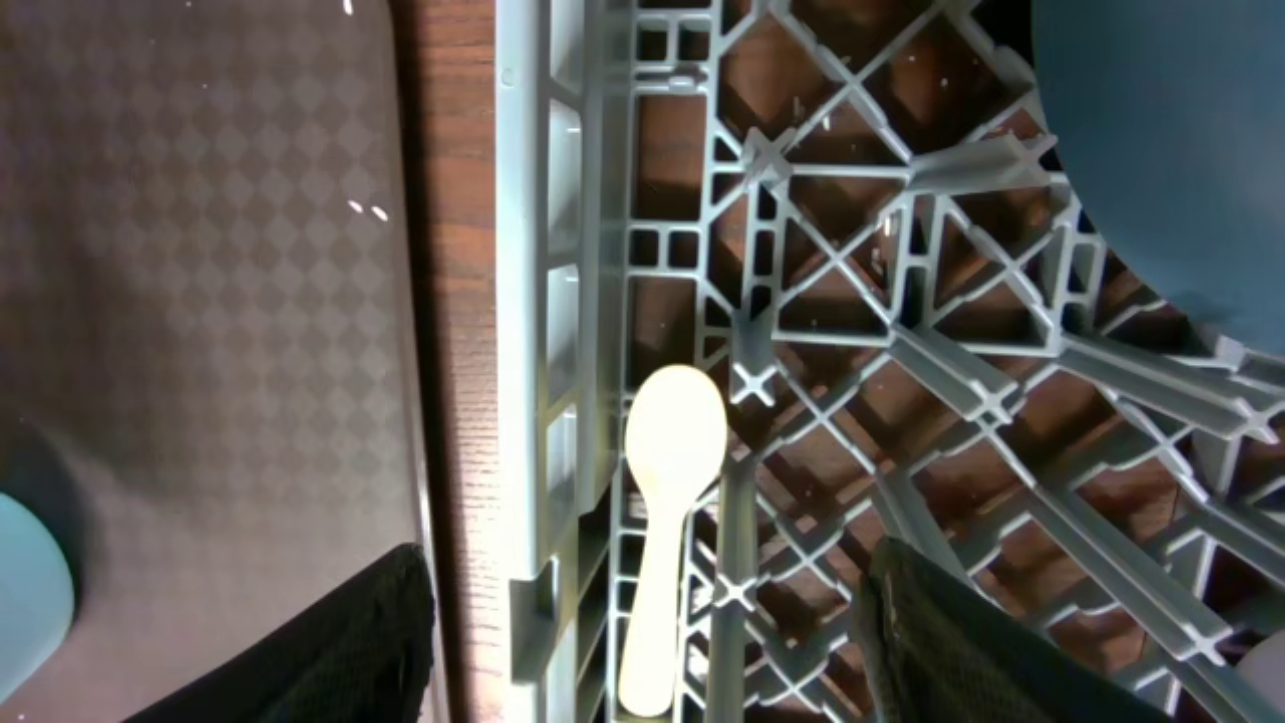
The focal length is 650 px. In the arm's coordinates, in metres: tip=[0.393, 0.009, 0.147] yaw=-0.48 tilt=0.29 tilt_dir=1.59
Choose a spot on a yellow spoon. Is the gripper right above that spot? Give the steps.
Yellow spoon: pixel (675, 430)
Where the gripper would land: (688, 406)
Error right in the image ~ -0.004 m
Error up in the image ~ -0.009 m
Image right, in the arm's axes = (cos(yaw), sin(yaw)) = (cos(-0.48), sin(-0.48)) = (0.887, -0.462)
Image up, in the arm's axes = (-sin(yaw), cos(yaw)) = (0.462, 0.887)
Move = error right * image right + error up * image up = -0.004 * (0.887, -0.462) + (-0.009) * (0.462, 0.887) = (-0.008, -0.006) m
New position = tip + move = (0.393, 0.009) + (-0.008, -0.006) = (0.385, 0.003) m
Length of the move = sqrt((-0.008)**2 + (-0.006)**2) = 0.010 m
Lined up (within 0.02 m)? 0.010 < 0.02, so yes
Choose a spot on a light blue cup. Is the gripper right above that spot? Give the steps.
Light blue cup: pixel (37, 595)
Where the gripper would land: (688, 406)
Error right in the image ~ -0.297 m
Error up in the image ~ -0.108 m
Image right, in the arm's axes = (cos(yaw), sin(yaw)) = (cos(-0.48), sin(-0.48)) = (0.887, -0.462)
Image up, in the arm's axes = (-sin(yaw), cos(yaw)) = (0.462, 0.887)
Move = error right * image right + error up * image up = -0.297 * (0.887, -0.462) + (-0.108) * (0.462, 0.887) = (-0.313, 0.041) m
New position = tip + move = (0.393, 0.009) + (-0.313, 0.041) = (0.080, 0.050) m
Length of the move = sqrt((-0.313)**2 + 0.041**2) = 0.316 m
Lined up (within 0.02 m)? 0.316 >= 0.02, so no
